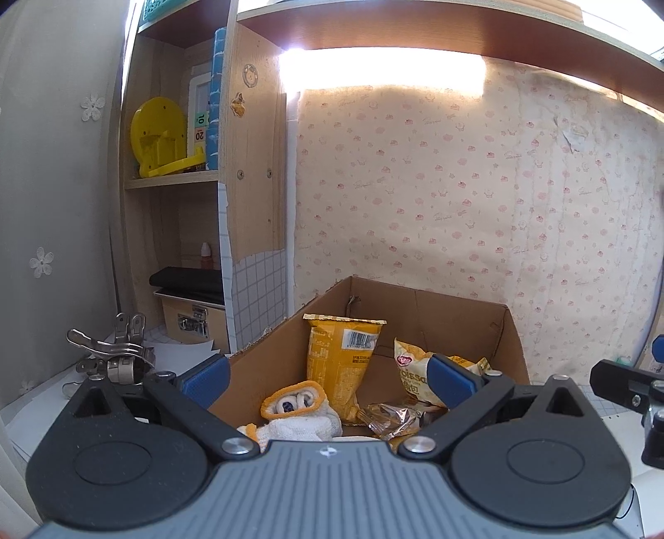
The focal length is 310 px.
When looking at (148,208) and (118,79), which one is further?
(148,208)

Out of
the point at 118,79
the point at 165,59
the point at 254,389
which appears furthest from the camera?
the point at 165,59

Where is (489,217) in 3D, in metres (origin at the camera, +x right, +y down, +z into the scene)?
(0.194, -0.077, 0.331)

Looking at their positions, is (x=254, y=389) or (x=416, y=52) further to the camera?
(x=416, y=52)

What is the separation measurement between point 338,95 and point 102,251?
0.377 meters

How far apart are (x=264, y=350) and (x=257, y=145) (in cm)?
23.5

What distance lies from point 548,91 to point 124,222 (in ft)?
1.949

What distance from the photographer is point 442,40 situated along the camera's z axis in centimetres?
25.3

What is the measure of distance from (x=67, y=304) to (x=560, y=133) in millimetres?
644

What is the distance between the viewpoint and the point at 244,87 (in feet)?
0.938

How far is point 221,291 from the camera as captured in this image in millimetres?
383

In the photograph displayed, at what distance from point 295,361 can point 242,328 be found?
95 millimetres

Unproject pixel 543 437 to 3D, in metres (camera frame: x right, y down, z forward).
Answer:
(0.049, 0.036, 0.051)

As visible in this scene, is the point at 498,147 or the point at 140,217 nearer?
the point at 498,147

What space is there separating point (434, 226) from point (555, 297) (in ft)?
0.634

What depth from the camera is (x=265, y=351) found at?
0.834 ft

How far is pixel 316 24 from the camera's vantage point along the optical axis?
25.2cm

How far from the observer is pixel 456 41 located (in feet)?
0.805

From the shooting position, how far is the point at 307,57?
0.344m

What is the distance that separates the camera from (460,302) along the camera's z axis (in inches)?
14.52

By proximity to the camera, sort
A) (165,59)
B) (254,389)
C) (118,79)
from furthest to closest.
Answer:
1. (165,59)
2. (118,79)
3. (254,389)

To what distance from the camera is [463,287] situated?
14.63 inches

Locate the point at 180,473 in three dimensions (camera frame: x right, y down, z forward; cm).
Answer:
(-2.9, 3.7, 4.6)
